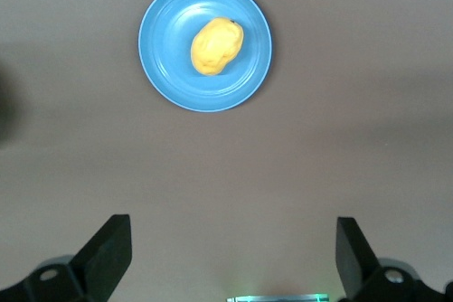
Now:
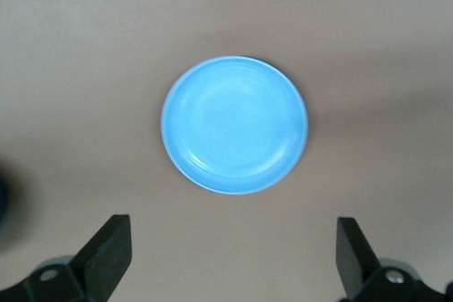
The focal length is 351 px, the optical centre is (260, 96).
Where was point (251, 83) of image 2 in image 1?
[226, 8]
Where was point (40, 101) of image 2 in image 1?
[32, 7]
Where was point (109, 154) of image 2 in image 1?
[92, 63]
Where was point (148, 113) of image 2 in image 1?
[130, 28]
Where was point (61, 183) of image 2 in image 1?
[47, 87]
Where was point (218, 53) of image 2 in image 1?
out of view
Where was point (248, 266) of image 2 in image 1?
[210, 184]
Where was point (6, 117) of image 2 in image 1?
[1, 19]
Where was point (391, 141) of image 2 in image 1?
[353, 78]
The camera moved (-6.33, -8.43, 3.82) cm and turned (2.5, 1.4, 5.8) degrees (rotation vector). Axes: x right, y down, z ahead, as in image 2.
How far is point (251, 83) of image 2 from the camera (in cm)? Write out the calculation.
Match in image 1: (226, 8)
Lens distortion: small
Without the rotation = (226, 8) rotated by (-2.5, -1.4, -5.8) degrees = (210, 28)
Shift in y = 28 - 83 = -55 px
Pixels from centre = 28 - 96 = -68 px
Depth = (focal length * move down - pixels from centre * move ahead) / shift = (351 * (-8.43) - (-68) * 3.82) / (-55) = (-2958.93 - (-259.76)) / (-55) = -2699.17 / (-55) = 49.1 cm
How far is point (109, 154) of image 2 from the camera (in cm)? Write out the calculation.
Match in image 1: (92, 63)
Lens distortion: small
Without the rotation = (92, 63) rotated by (-2.5, -1.4, -5.8) degrees = (80, 96)
Shift in y = 96 - 154 = -58 px
Pixels from centre = 96 - 96 = 0 px
Depth = (focal length * move down - pixels from centre * move ahead) / shift = (351 * (-8.43) - 0 * 3.82) / (-58) = (-2958.93 - 0) / (-58) = -2958.93 / (-58) = 51.0 cm
